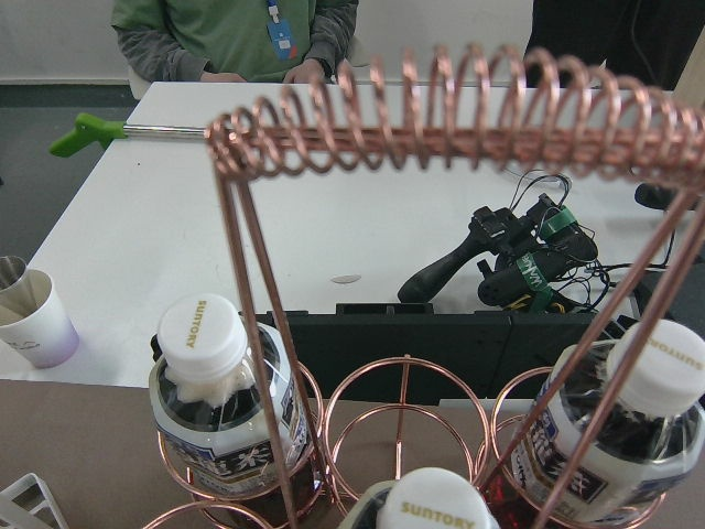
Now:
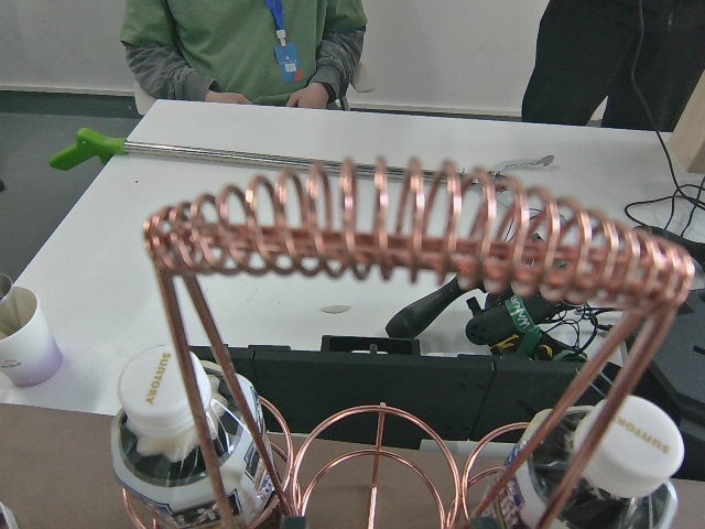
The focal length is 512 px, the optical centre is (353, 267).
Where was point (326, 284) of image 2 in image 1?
[335, 253]
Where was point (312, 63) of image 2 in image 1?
[306, 39]
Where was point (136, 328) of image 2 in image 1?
[150, 307]
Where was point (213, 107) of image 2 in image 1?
[209, 86]
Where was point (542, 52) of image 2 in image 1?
[539, 16]
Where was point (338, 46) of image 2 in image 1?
[332, 21]
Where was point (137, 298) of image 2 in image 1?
[148, 277]
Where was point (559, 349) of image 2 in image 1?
[571, 307]
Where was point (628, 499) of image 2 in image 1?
[662, 419]
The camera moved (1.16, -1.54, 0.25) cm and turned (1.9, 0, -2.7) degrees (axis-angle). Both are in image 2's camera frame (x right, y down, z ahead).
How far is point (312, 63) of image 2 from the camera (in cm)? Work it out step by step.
Match in image 1: (306, 39)
Lens distortion: small
Without the rotation = (306, 39) rotated by (-1.9, 0, 2.7) degrees = (317, 57)
Parallax in y = 57 - 63 = -6 px, too small to triangulate
Depth by eye ~ 126.6 cm
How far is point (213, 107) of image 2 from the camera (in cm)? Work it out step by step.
Match in image 1: (209, 86)
Lens distortion: small
Without the rotation = (209, 86) rotated by (-1.9, 0, 2.7) degrees = (219, 98)
Parallax in y = 98 - 107 = -9 px, too small to triangulate
Depth by eye ~ 95.4 cm
